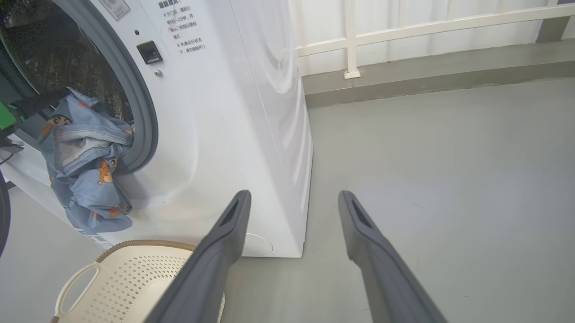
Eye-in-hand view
Question: Is the surface at <129, 229> less than 30 centimetres out from the lens?
Answer: Nope.

Question: Can you tell how far the surface at <348, 63> is from the camera in cm? Roughly is fine. Spell it out.
Answer: Eighty-eight centimetres.

Question: At what distance from the camera does the surface at <187, 151> appear in cm? Roughly is fine. Spell it out.
Answer: Thirty centimetres.

Question: Can you estimate how far the surface at <335, 104> is from the surface at <129, 229> in cm? Roughly is fine. Spell it out.
Answer: Seventy-nine centimetres.

Question: From where the camera is, is the surface at <67, 301> the more distant one compared to the surface at <72, 113>?
Answer: Yep.

Question: At what distance from the camera does the surface at <142, 187> appear in cm? Roughly is fine. Spell it out.
Answer: Thirty-eight centimetres.

Question: How long would a straight line from the surface at <187, 151> to the surface at <142, 187> be in cm? Roughly is fine. Spell it out.
Answer: Fifteen centimetres.

